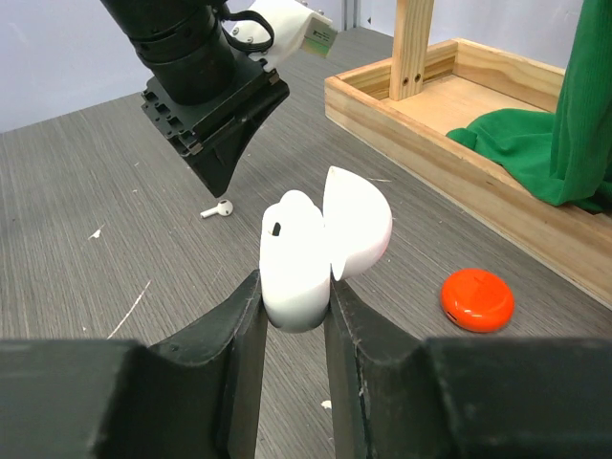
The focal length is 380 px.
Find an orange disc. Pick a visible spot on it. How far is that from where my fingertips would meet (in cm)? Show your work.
Where the fingertips would meet: at (295, 278), depth ≈ 14.9 cm
Orange disc: at (476, 300), depth ≈ 26.0 cm
Forward = object depth - fingertip depth = 26.0 - 14.9 = 11.1 cm
Right of the fingertips ≈ 12.5 cm
Down from the fingertips ≈ 2.9 cm
Total distance = √(forward² + right² + down²) = √(11.1² + 12.5² + 2.9²) = 17.0 cm
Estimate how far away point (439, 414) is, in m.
0.034
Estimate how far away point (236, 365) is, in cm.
7.7
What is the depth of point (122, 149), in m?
0.482
